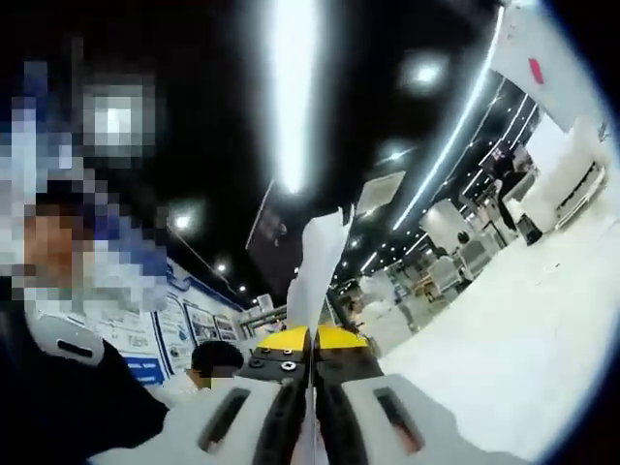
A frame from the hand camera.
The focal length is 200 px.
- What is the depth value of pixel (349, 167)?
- roughly 3.00m
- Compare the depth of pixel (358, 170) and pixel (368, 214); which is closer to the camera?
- pixel (358, 170)
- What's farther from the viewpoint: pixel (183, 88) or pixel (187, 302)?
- pixel (187, 302)
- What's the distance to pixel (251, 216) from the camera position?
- roughly 3.03m
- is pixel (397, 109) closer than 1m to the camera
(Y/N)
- N
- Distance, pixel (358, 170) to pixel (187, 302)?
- roughly 3.36m
